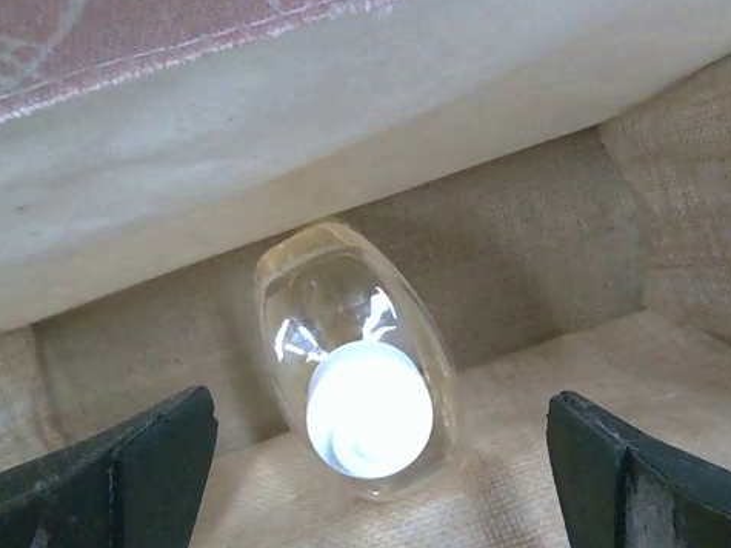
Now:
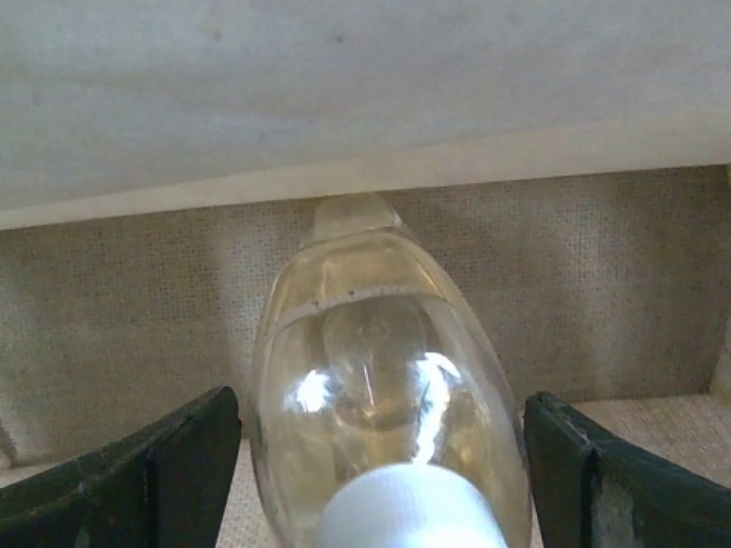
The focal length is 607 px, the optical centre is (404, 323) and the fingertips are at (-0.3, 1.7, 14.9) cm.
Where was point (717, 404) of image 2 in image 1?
[650, 314]
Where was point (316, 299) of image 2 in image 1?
[278, 268]
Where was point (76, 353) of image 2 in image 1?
[138, 397]
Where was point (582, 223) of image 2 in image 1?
[502, 201]
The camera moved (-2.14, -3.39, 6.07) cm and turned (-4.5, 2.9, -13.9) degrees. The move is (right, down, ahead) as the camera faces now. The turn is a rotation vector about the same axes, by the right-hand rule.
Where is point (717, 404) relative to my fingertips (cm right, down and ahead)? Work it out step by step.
In image 1: (650, 314)
Lens distortion: small
Without the rotation = (650, 314) rotated by (4.5, -2.9, 13.9) degrees = (616, 322)
Parallax in x = 616 − 717 = -101 px
Pixels from centre = 616 − 404 = 212 px
Depth = (focal length × move right − pixels from centre × move ahead) / parallax = (607 × (-2.14) − 212 × 6.07) / (-101) = (-1298.98 − 1286.84) / (-101) = -2585.82 / (-101) = 25.6 cm
Right of the camera ≈ 13.4 cm
Down from the camera ≈ 3.4 cm
Offset = (right, down, depth) − fingertips = (13.4, 3.4, 25.6) − (-0.3, 1.7, 14.9) = (13.7, 1.7, 10.7) cm
Is that point where the fingertips would close? no
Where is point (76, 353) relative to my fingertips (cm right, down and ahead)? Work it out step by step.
In image 1: (138, 397)
Lens distortion: small
Without the rotation = (138, 397) rotated by (4.5, -2.9, 13.9) degrees = (97, 280)
Parallax in y = 280 − 353 = -73 px
Pixels from centre = 280 − 323 = -43 px
Depth = (focal length × move down − pixels from centre × move ahead) / parallax = (607 × (-3.39) − (-43) × 6.07) / (-73) = (-2057.73 − (-261.01)) / (-73) = -1796.72 / (-73) = 24.6 cm
Right of the camera ≈ -13.4 cm
Down from the camera ≈ 1.2 cm
Offset = (right, down, depth) − fingertips = (-13.4, 1.2, 24.6) − (-0.3, 1.7, 14.9) = (-13.1, -0.5, 9.7) cm
Is that point where the fingertips would close? no
